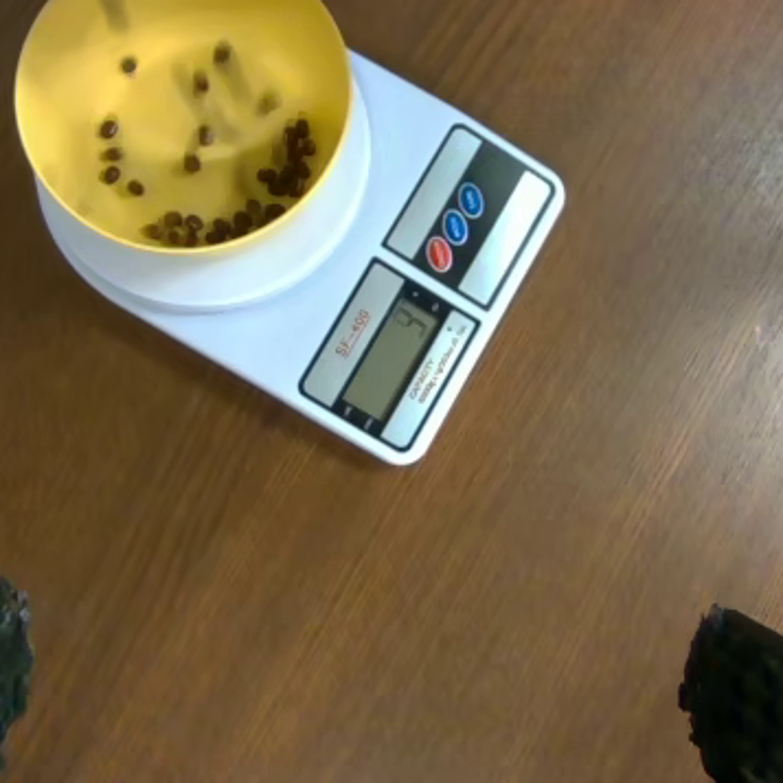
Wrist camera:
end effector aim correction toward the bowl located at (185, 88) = 77mm to the left / 54mm up
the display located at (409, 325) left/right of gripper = Right
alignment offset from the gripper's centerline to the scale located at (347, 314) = 9mm to the left / 35mm down
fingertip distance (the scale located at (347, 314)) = 224mm
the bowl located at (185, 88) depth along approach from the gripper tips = 253mm
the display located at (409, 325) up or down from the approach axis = Down
